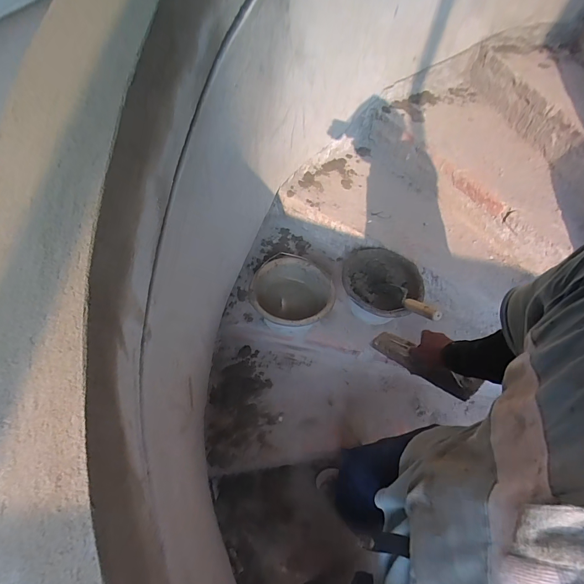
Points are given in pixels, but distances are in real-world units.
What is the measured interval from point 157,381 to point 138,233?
25.3 centimetres

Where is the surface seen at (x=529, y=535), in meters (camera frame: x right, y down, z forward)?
(0.143, 0.146, 0.202)

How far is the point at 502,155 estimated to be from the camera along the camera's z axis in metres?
1.184

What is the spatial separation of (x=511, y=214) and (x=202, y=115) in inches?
37.61

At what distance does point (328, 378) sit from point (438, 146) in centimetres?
92.1

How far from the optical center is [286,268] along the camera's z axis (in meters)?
1.078

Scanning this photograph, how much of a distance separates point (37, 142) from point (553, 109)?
142.9 centimetres

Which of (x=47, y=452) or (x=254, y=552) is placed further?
(x=254, y=552)

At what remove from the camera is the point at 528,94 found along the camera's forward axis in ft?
3.831

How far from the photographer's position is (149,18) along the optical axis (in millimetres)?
389

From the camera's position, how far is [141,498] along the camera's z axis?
37.2cm

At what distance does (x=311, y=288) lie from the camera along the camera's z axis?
3.640 feet

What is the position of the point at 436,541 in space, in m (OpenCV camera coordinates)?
(0.135, 0.233, 0.315)

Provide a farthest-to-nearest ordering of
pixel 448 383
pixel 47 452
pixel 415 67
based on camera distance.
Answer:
pixel 415 67, pixel 448 383, pixel 47 452

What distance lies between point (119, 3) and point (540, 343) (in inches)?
22.12

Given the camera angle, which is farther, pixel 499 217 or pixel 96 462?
pixel 499 217

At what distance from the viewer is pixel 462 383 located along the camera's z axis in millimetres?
709

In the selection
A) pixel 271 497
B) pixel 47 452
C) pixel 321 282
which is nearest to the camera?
pixel 47 452

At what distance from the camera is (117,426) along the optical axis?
33.9 centimetres

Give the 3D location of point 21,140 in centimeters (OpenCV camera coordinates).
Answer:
(-26.4, -14.8, 32.9)

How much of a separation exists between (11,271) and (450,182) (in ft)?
4.148

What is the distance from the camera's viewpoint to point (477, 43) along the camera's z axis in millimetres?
1290

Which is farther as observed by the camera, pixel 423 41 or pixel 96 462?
pixel 423 41
